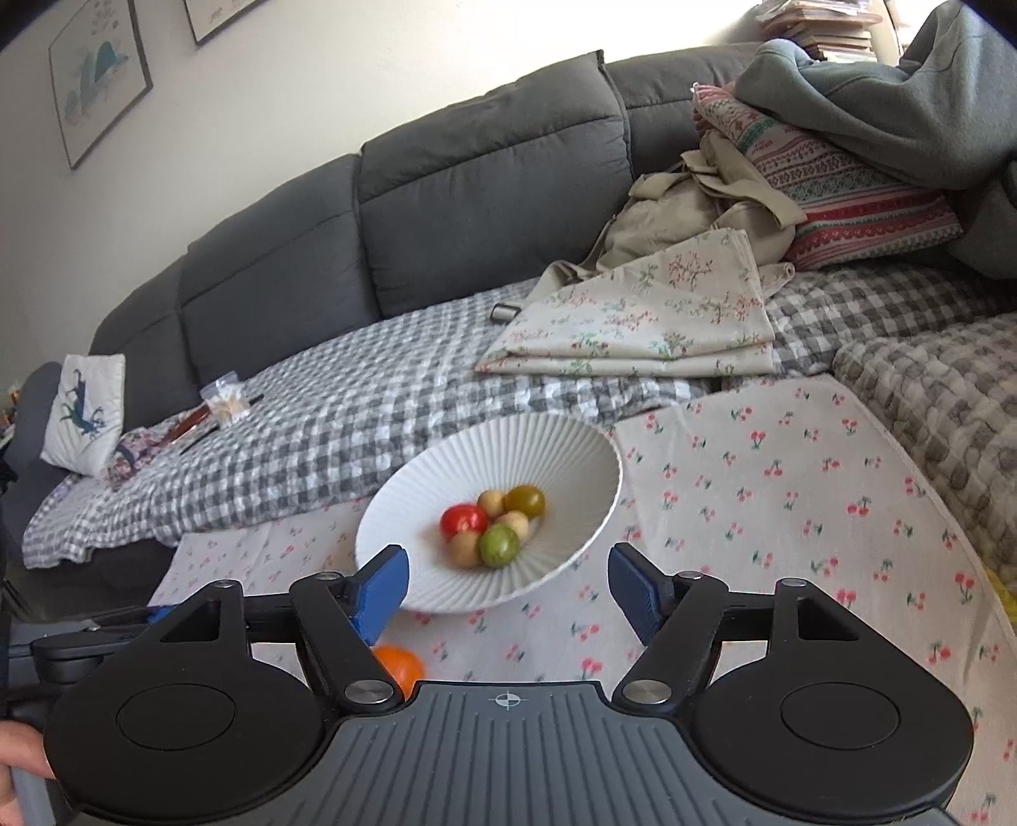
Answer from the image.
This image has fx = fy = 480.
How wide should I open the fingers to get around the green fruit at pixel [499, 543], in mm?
I'd say 29 mm.

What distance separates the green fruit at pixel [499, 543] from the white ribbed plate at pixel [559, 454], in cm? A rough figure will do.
Somewhere around 11 cm.

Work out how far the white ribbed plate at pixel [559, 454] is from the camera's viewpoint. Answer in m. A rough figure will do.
It's 0.39 m away.

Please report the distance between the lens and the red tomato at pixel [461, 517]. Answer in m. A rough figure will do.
Somewhere near 0.36 m.

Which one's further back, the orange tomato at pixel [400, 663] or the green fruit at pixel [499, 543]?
My answer is the green fruit.

